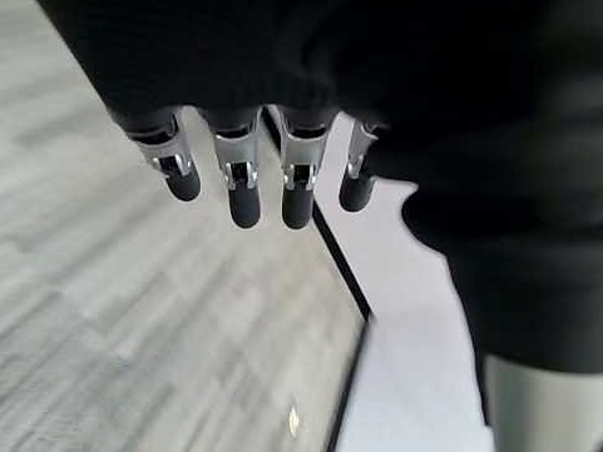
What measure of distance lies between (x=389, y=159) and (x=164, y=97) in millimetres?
47

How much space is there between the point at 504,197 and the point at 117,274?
70.6 cm

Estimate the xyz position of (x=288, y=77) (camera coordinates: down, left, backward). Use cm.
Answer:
(-2.6, 0.2, -7.3)

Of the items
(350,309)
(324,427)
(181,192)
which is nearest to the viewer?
(181,192)

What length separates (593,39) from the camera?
0.159 ft

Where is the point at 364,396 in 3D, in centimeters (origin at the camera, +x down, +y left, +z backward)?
(51.2, -18.9, -114.1)

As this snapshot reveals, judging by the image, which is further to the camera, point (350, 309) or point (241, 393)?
point (350, 309)

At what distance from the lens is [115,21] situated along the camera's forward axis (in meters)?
0.066

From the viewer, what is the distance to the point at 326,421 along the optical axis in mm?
1167

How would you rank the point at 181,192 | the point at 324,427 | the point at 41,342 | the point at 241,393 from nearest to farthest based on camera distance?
the point at 181,192 → the point at 41,342 → the point at 241,393 → the point at 324,427

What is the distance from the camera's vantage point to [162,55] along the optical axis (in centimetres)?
7.2

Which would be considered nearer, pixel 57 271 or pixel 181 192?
pixel 181 192

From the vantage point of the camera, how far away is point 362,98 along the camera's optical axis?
0.065 meters

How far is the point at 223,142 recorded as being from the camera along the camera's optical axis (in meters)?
0.145

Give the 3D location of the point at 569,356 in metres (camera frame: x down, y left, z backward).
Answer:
(0.022, -0.046, -0.068)

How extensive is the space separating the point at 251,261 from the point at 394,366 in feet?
1.945

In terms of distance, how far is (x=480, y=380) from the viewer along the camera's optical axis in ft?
0.283

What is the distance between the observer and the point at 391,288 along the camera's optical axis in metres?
1.570

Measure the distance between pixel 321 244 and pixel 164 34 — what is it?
1.269m

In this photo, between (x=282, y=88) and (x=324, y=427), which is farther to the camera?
(x=324, y=427)

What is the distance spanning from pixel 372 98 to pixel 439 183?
17 mm

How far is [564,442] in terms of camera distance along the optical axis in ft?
0.252

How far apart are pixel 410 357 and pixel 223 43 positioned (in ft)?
4.240
